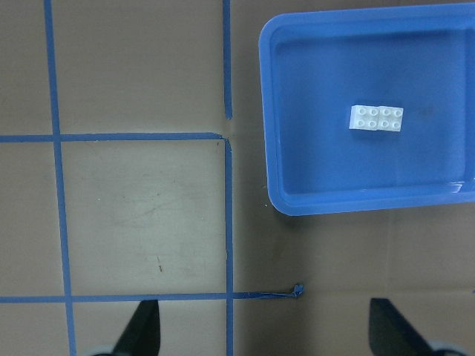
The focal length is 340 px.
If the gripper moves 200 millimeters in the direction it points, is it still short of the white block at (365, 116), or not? Yes
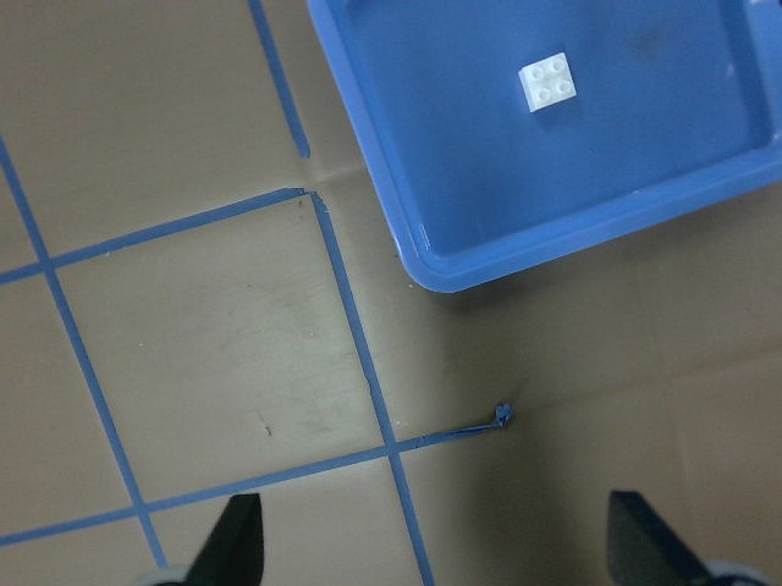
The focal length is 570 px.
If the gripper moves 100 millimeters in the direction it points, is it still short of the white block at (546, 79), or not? Yes
